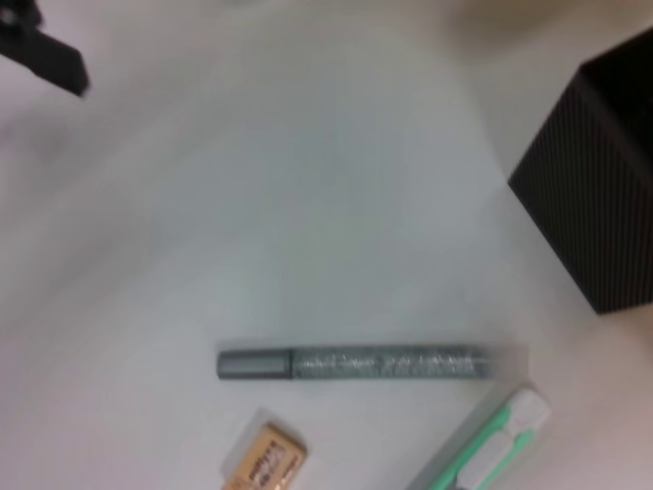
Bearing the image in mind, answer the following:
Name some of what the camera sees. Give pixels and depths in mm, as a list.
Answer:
- glue stick [358, 363]: 261 mm
- pen holder [602, 214]: 210 mm

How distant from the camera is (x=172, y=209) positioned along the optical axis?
0.293 meters

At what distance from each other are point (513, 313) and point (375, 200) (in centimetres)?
7.9

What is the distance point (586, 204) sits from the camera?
216 mm

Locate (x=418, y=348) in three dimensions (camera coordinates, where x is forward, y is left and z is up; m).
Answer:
(0.260, -0.036, -0.043)

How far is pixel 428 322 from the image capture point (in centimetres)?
27.0

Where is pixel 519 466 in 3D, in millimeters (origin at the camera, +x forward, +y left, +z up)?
(255, -76, -90)

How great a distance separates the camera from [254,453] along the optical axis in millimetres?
256

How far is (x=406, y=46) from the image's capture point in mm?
298

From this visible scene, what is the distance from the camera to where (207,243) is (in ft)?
0.943

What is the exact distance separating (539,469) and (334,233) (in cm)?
13.1

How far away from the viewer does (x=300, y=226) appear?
0.285m

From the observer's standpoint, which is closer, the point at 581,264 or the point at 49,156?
the point at 581,264

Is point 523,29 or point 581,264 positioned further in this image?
point 523,29

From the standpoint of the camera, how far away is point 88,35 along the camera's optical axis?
0.317m

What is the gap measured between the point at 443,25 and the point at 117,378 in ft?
0.733

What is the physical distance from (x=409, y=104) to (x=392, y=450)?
15.6 centimetres

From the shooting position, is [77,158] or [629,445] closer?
[629,445]
